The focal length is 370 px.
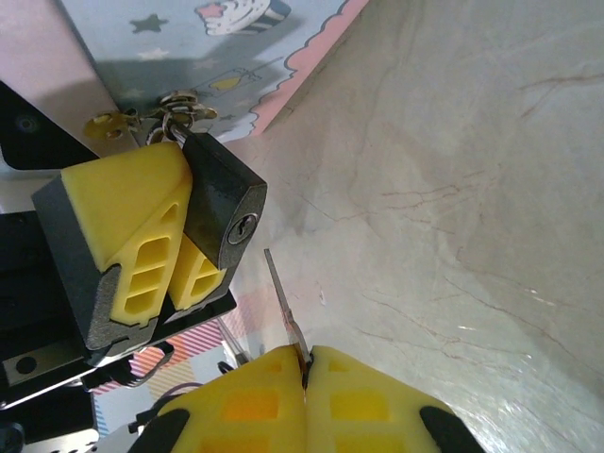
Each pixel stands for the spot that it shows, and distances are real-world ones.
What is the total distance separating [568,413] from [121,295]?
0.12 metres

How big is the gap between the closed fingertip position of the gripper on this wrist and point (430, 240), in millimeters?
49

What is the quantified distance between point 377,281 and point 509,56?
0.279 ft

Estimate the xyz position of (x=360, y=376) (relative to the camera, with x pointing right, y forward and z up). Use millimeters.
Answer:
(13, 75, -30)

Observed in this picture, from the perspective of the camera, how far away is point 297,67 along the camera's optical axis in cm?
12.3

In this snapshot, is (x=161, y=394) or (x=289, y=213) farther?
(x=161, y=394)

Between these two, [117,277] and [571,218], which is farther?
[117,277]

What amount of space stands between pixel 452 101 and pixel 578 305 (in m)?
0.05

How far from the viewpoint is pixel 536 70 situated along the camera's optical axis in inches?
2.56

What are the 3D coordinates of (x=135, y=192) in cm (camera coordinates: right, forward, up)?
(-4.5, 10.3, 1.0)

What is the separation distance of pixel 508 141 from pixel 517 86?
10 millimetres

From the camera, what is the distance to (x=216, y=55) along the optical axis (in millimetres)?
95

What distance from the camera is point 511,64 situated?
0.225ft

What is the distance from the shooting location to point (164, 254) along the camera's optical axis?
11.4cm

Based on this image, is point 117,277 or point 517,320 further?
point 117,277

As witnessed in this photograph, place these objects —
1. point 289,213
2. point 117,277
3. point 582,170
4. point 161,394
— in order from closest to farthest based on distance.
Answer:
point 582,170 → point 117,277 → point 289,213 → point 161,394

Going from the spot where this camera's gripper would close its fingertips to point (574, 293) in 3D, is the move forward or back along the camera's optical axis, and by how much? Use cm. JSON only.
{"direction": "back", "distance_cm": 2.3}

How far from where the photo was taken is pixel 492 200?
3.19 inches

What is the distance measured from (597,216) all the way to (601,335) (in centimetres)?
2.3

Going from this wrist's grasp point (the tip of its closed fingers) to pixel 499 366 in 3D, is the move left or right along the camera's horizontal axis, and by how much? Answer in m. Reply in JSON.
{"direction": "right", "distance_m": 0.050}

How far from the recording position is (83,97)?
91mm

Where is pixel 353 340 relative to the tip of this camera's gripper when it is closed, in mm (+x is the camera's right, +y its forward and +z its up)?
(24, 77, -17)

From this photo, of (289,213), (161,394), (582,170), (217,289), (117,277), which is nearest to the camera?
(582,170)

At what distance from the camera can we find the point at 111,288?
10.7cm

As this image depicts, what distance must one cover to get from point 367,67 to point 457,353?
3.40 inches

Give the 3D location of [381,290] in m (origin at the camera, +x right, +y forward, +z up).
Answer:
(0.031, 0.134, -0.023)

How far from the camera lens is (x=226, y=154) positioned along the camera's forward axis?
0.10 metres
